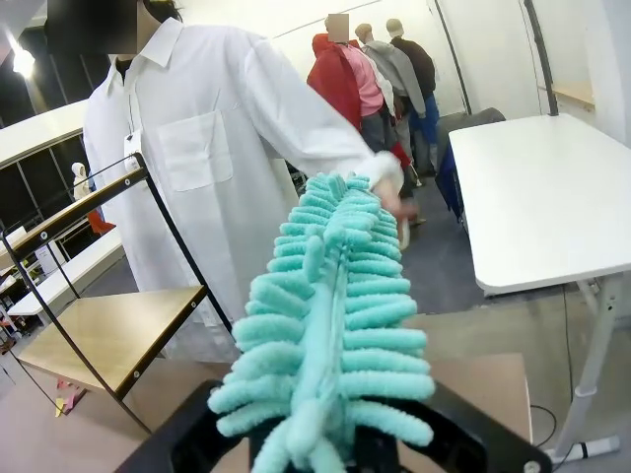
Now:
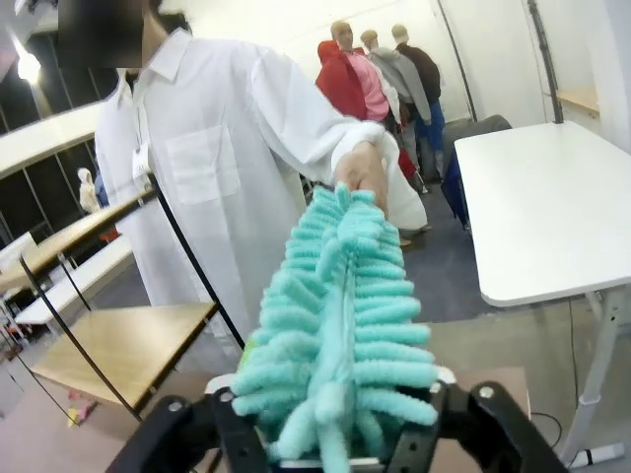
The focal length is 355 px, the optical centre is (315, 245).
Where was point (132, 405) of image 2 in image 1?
[115, 389]
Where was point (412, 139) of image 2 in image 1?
[406, 132]
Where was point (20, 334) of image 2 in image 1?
[13, 327]
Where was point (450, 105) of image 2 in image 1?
[444, 100]
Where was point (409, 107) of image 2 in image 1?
[403, 101]
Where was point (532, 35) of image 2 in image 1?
[528, 30]
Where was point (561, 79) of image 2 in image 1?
[556, 73]
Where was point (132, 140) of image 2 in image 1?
[124, 127]
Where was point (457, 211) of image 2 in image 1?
[452, 204]
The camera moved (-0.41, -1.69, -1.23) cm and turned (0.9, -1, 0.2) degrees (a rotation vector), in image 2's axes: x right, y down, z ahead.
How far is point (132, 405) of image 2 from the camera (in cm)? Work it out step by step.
In image 1: (115, 389)
Lens distortion: too large to triangulate
Estimated depth ≈ 32.9 cm
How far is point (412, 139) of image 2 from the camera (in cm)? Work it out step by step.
In image 1: (406, 132)
Lens distortion: too large to triangulate
Estimated depth ≈ 292.1 cm
